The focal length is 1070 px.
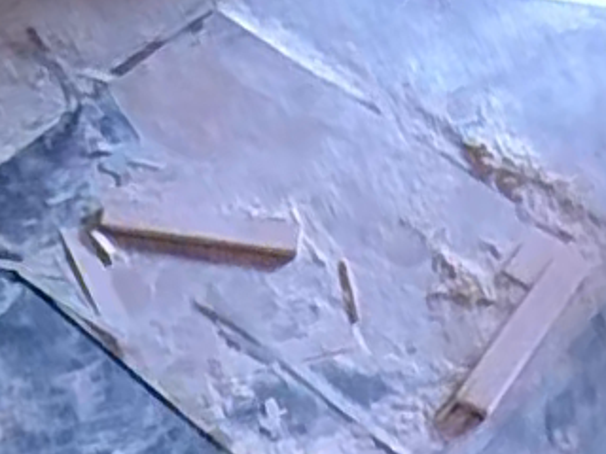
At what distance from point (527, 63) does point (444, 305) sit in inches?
21.04

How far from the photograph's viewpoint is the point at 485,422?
57.45 inches

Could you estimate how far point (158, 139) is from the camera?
5.801 ft

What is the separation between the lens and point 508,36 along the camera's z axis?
1.911 meters

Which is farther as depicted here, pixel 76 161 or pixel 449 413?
pixel 76 161

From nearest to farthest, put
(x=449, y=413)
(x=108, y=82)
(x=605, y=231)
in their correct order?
(x=449, y=413) → (x=605, y=231) → (x=108, y=82)

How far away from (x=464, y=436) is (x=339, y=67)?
74.0 centimetres

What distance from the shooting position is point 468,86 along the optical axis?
183.9 cm

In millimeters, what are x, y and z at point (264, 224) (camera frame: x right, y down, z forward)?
(-61, -5, 1668)

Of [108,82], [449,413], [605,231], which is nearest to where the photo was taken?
[449,413]

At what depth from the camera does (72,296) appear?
1.568 metres

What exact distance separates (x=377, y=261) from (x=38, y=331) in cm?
51.2

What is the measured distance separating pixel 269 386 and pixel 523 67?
0.763 m

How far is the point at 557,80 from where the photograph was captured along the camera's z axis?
73.49 inches

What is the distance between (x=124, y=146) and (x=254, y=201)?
0.245 m

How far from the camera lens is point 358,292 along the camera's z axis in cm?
161.1

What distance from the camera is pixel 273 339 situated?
1.559 metres

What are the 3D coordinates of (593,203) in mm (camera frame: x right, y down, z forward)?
(459, -38, 1704)

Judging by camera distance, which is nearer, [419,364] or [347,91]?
[419,364]

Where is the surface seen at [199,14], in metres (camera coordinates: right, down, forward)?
(-0.190, -0.393, 1.957)

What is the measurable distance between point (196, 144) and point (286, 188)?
0.179 m

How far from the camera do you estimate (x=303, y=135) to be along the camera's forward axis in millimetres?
1797

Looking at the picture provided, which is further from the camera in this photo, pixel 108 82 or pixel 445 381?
pixel 108 82
